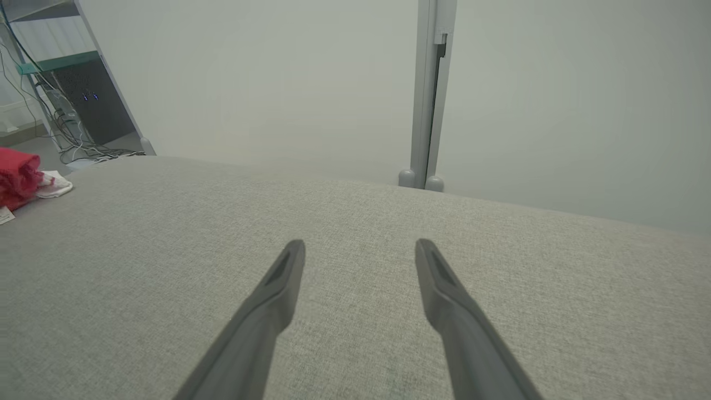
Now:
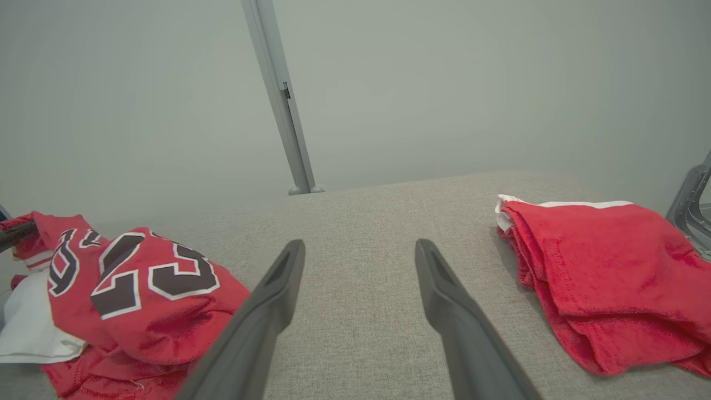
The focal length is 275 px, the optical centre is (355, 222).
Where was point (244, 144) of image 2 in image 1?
[367, 106]
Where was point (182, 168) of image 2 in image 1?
[295, 118]
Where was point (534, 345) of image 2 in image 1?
out of view
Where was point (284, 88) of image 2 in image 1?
[441, 41]
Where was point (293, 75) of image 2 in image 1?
[460, 25]
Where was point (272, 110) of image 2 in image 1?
[415, 70]
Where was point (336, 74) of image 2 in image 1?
[523, 33]
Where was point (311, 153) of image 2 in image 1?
[446, 134]
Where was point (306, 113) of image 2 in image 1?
[458, 81]
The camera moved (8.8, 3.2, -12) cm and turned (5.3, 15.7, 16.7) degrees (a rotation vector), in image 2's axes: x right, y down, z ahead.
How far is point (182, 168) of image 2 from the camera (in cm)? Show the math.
In image 1: (295, 118)
Lens distortion: small
With the camera's turn undone = (295, 118) rotated by (-5.3, -15.7, -16.7) degrees = (185, 170)
Disparity in x = 185 - 182 = 3 px, too small to triangulate
Estimated depth ≈ 74.8 cm
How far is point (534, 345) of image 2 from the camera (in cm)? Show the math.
In image 1: out of view, so can't triangulate
Estimated depth ≈ 18.7 cm
